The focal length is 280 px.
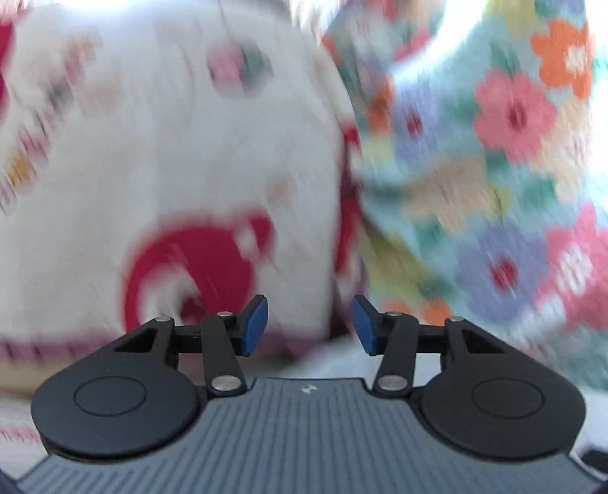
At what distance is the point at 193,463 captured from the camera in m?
0.035

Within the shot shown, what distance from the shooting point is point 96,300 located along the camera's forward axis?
25.5 cm

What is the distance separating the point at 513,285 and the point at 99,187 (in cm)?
53.5

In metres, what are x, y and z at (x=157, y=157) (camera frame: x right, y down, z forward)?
(-0.160, -0.085, 0.264)

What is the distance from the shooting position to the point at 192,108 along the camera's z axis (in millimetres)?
271

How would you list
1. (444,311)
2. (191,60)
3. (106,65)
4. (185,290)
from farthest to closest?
(444,311) → (185,290) → (191,60) → (106,65)

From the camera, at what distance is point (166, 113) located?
0.842 feet

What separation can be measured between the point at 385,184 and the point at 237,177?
0.238 meters

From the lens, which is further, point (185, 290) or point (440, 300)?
point (440, 300)

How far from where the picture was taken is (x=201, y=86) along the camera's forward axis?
0.885 feet

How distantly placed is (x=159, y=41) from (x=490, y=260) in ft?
1.734

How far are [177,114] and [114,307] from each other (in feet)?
0.766

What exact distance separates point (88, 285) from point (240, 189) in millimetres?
218

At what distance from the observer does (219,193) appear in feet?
1.033

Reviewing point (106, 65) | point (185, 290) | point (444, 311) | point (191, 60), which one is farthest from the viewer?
point (444, 311)

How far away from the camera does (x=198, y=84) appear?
0.876 feet

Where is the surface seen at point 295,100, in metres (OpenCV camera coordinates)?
(-0.015, -0.178, 0.339)

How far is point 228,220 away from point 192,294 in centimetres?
10.2

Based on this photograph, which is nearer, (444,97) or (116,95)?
(116,95)

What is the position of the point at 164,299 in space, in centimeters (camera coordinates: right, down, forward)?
(-17.0, 7.4, 30.1)

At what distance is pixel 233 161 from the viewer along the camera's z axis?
0.315m

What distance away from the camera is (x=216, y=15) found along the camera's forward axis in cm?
25.2
